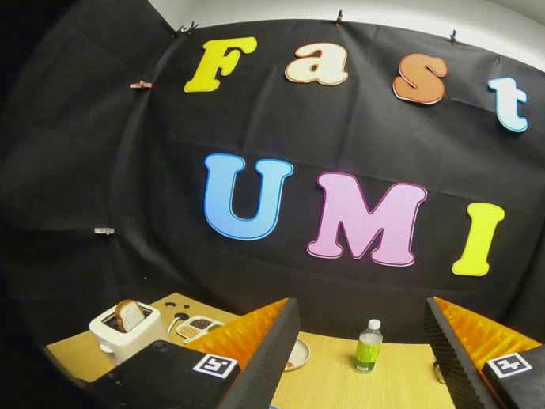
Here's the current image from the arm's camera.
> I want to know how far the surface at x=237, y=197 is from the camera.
about 911 millimetres
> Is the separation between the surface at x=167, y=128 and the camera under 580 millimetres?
no
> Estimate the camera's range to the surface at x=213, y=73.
about 970 millimetres
